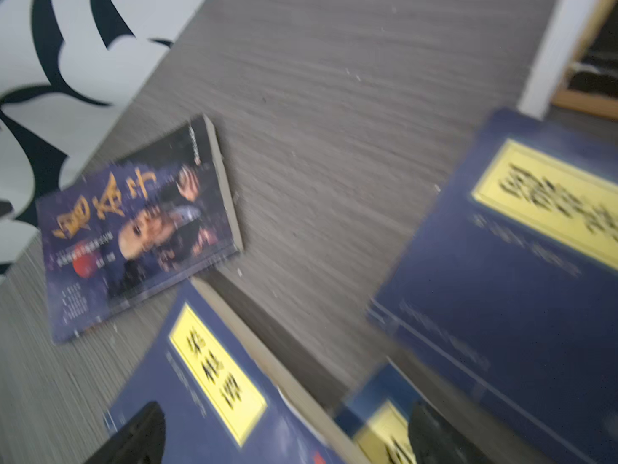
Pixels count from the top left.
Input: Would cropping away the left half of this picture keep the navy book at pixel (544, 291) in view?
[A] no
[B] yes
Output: [B] yes
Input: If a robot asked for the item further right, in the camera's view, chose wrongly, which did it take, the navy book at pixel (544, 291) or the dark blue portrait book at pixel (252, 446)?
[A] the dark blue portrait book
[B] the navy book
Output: [A] the dark blue portrait book
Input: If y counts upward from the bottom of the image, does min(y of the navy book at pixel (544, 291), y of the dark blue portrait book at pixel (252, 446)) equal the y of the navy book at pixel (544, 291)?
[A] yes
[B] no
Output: [B] no
